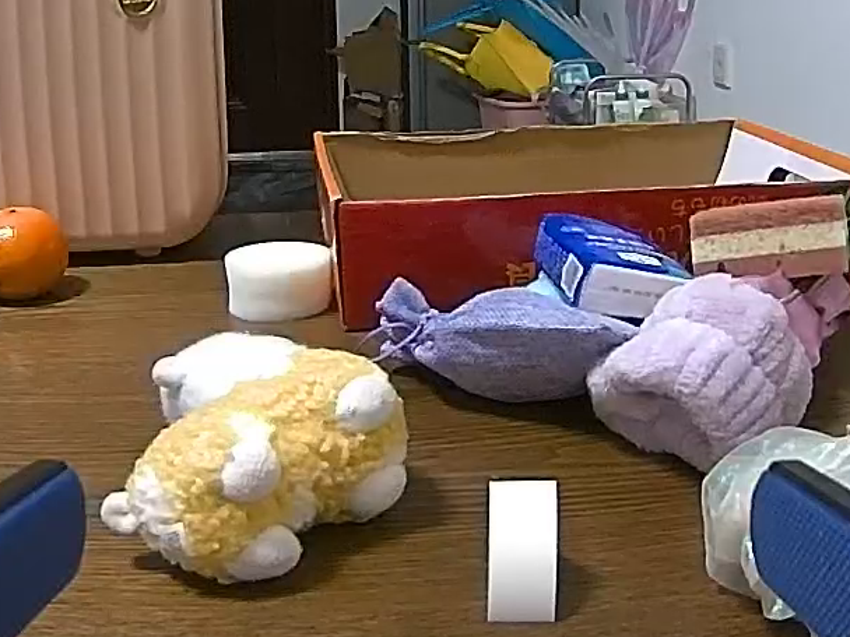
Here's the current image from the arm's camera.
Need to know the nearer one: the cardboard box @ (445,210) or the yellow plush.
The yellow plush is closer.
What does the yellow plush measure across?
I'd estimate 5.3 centimeters.
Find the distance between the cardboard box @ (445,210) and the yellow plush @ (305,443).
Roughly 22.7 centimeters in a straight line.
